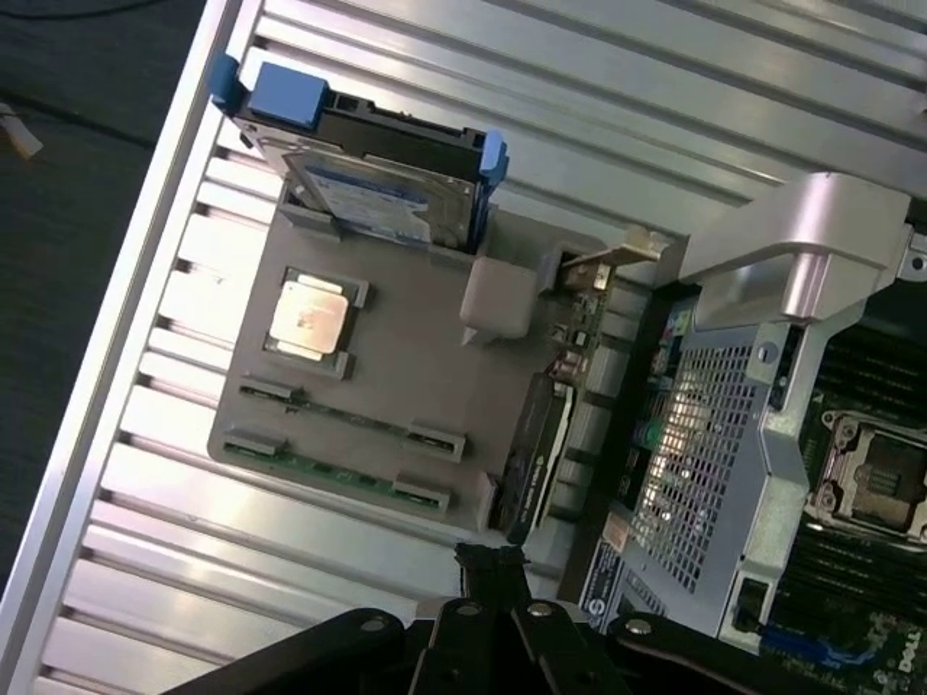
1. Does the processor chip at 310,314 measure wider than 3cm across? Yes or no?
yes
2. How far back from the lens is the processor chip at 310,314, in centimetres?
about 35.5cm
